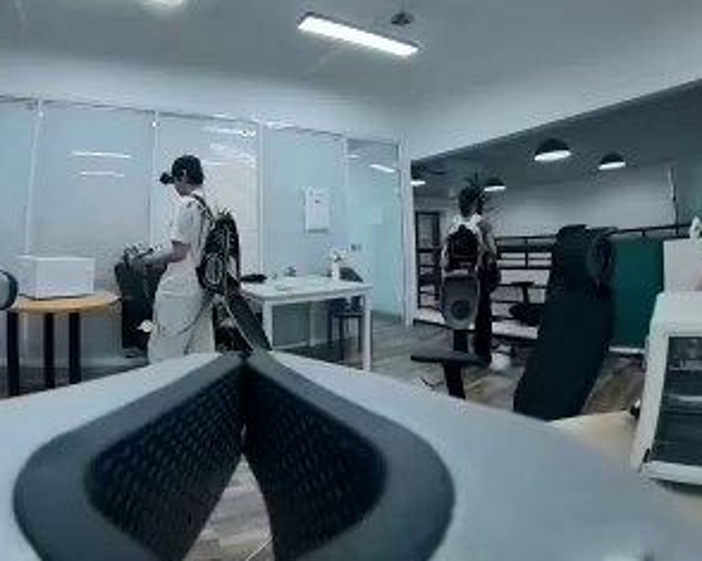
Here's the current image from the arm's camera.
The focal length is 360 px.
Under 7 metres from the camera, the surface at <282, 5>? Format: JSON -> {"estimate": true}
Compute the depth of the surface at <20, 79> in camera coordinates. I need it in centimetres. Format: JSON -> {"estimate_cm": 199.8}
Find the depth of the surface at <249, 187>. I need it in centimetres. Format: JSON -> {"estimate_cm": 345.6}
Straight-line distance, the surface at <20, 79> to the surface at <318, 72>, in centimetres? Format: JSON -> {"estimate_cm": 333.9}
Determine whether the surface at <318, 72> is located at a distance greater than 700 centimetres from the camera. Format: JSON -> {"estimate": false}
